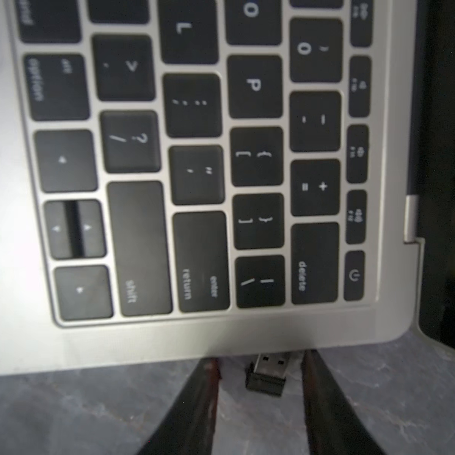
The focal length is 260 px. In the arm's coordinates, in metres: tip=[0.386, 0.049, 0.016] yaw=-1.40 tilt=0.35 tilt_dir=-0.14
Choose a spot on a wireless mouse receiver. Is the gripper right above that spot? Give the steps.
Wireless mouse receiver: at (267, 372)
Spot straight below the gripper: (259, 364)
Error right in the image ≈ 0.003 m
Error up in the image ≈ -0.004 m
Image right, in the arm's axes = (cos(yaw), sin(yaw)) = (cos(-1.40), sin(-1.40)) = (0.170, -0.985)
Image up, in the arm's axes = (-sin(yaw), cos(yaw)) = (0.985, 0.170)
Move = error right × image right + error up × image up = 0.003 × (0.170, -0.985) + (-0.004) × (0.985, 0.170) = (-0.003, -0.004) m
Goal = tip + move = (0.386, 0.049) + (-0.003, -0.004) = (0.383, 0.045) m
Length of the move = √((-0.003)² + (-0.004)²) = 0.005 m
Lined up (within 0.02 m)? 0.005 < 0.02, so yes
